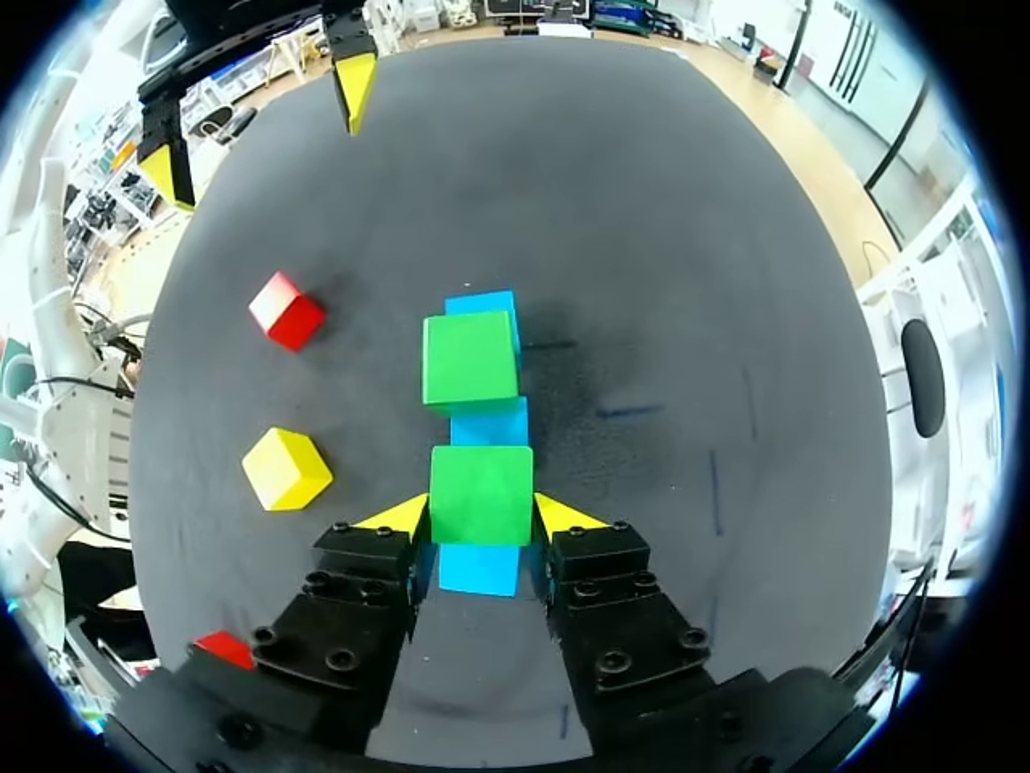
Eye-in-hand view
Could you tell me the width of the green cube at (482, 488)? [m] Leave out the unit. 0.028
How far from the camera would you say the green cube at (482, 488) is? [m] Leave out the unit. 0.085
